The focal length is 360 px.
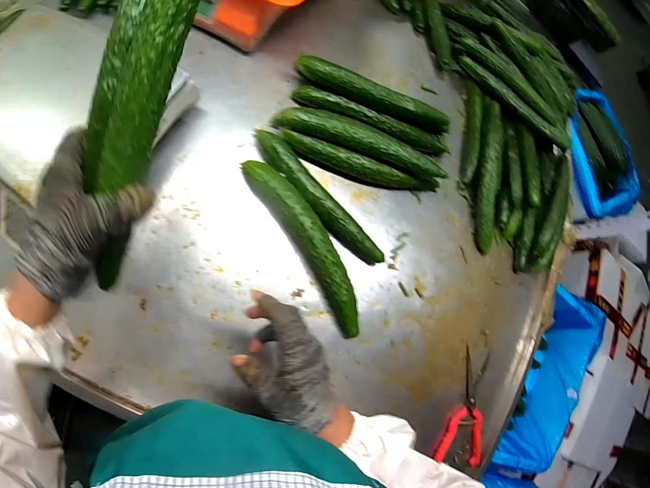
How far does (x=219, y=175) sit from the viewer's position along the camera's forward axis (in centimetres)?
46.3

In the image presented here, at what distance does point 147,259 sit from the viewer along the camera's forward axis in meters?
0.42

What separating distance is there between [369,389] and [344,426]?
0.17m

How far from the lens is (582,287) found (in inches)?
40.58

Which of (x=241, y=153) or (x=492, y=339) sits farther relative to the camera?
(x=492, y=339)

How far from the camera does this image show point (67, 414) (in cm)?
85.8

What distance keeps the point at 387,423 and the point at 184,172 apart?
16.11 inches

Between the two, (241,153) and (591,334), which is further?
(591,334)

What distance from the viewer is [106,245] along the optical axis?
197 millimetres

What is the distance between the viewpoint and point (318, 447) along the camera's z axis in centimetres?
25.2

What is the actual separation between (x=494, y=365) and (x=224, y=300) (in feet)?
1.57

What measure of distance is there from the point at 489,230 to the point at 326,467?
0.46 m

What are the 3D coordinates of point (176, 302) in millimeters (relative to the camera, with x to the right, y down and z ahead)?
(-191, 73, 425)

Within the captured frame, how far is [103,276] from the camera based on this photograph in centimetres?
22.4

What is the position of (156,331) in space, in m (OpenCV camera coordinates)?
(-0.216, 0.110, 0.411)

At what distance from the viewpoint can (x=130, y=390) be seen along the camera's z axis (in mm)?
384

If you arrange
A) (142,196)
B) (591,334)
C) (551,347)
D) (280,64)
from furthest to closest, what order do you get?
(551,347) > (591,334) > (280,64) > (142,196)

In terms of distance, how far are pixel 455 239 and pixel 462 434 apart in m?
0.34

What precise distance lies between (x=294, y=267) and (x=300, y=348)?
0.19 metres

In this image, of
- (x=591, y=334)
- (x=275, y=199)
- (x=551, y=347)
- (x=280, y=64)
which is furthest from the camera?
(x=551, y=347)

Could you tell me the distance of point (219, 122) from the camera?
470 millimetres

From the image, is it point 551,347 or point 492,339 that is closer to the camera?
point 492,339

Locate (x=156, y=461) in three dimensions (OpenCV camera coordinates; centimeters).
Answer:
(-10.9, 14.4, 18.4)
